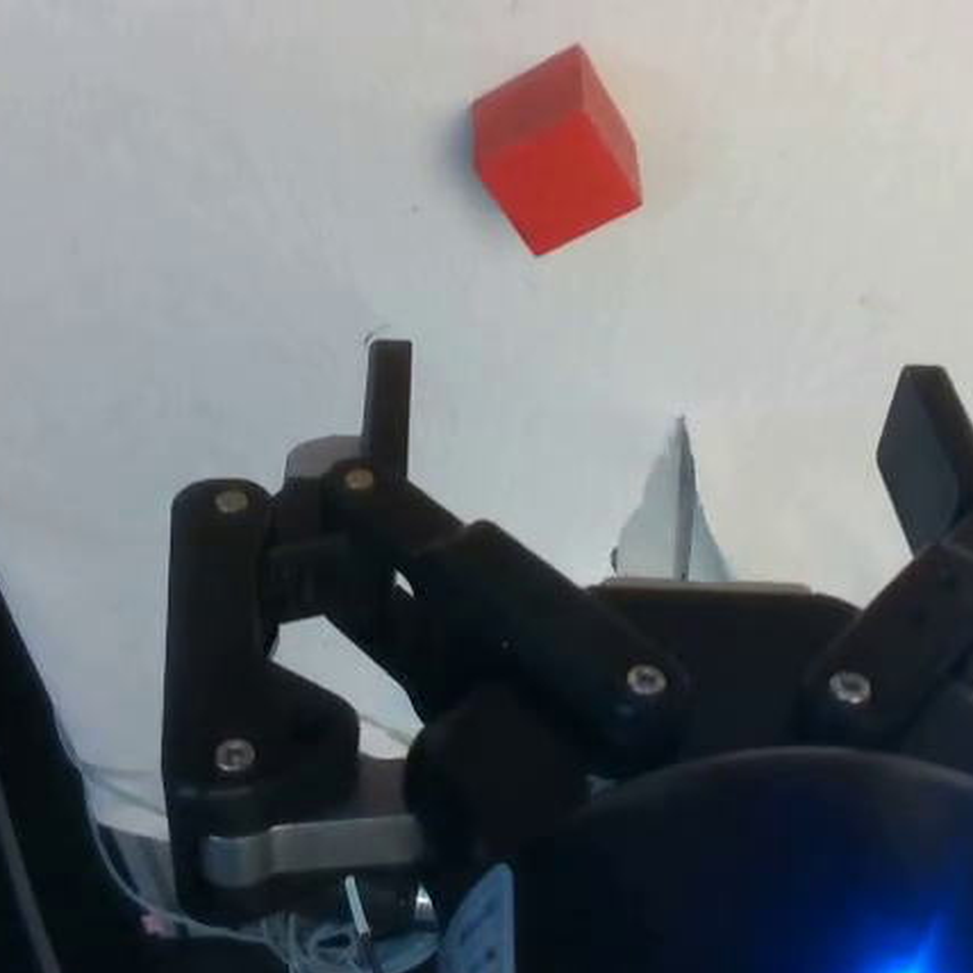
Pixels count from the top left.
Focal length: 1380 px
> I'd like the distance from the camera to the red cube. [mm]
523
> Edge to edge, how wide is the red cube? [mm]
61
